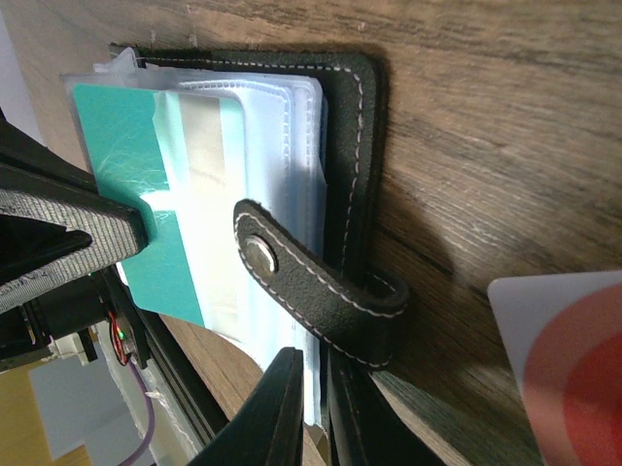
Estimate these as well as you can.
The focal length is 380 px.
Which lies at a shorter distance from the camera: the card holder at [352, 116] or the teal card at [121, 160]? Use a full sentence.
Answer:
Measured from the camera, the closer of the card holder at [352, 116] and the teal card at [121, 160] is the card holder.
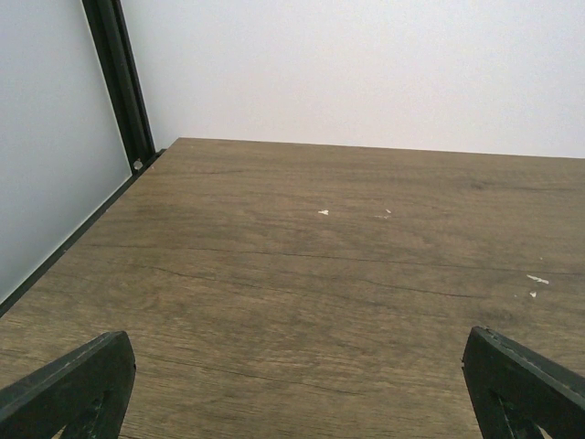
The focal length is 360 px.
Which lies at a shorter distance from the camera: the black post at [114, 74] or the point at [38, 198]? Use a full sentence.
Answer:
Measured from the camera, the closer of the black post at [114, 74] and the point at [38, 198] is the point at [38, 198].
